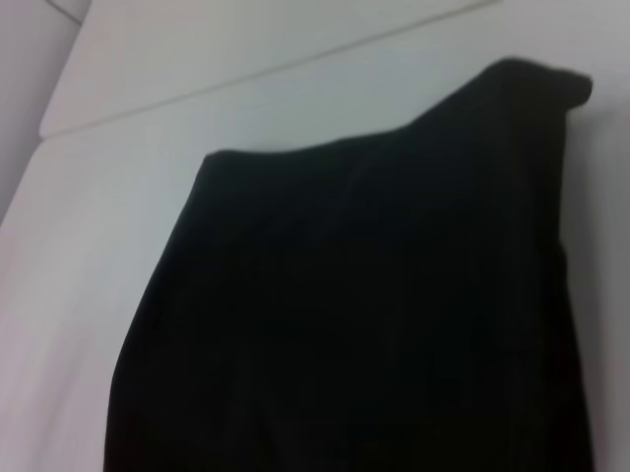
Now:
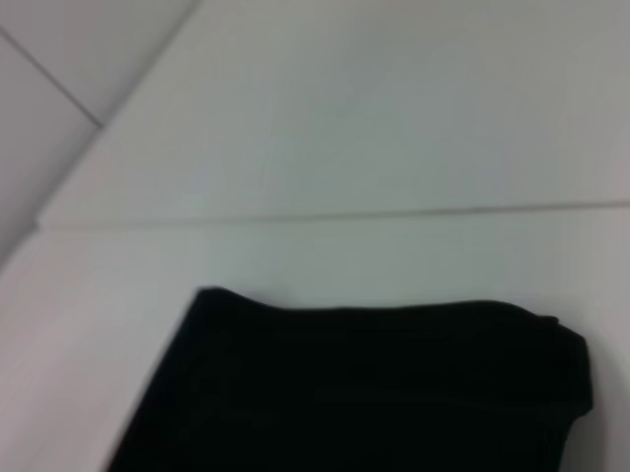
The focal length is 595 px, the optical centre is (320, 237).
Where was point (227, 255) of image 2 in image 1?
[225, 116]
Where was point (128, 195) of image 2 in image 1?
[120, 83]
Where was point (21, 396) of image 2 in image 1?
[63, 291]
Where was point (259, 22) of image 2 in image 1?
out of view
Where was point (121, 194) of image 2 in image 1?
[113, 83]
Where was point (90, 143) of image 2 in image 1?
[74, 42]
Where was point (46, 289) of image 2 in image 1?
[64, 191]
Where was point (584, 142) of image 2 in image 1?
out of view
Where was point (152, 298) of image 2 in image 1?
[162, 175]
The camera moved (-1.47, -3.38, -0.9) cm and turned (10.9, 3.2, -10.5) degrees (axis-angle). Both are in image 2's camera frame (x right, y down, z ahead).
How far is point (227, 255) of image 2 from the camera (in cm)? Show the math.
Match in image 1: (225, 116)
Lens distortion: small
Corrected for the turn = (225, 116) rotated by (-10.9, -3.2, 10.5) degrees = (206, 212)
Disparity in y = 212 − 255 = -43 px
Pixels from centre = 212 − 237 = -25 px
Depth = (focal length × move down − pixels from centre × move ahead) / disparity = (595 × (-3.38) − (-25) × (-0.9)) / (-43) = (-2011.1 − 22.5) / (-43) = -2033.6 / (-43) = 47.3 cm
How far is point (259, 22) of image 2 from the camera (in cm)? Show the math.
Match in image 1: out of view, so can't triangulate
Estimated depth ≈ 76.3 cm
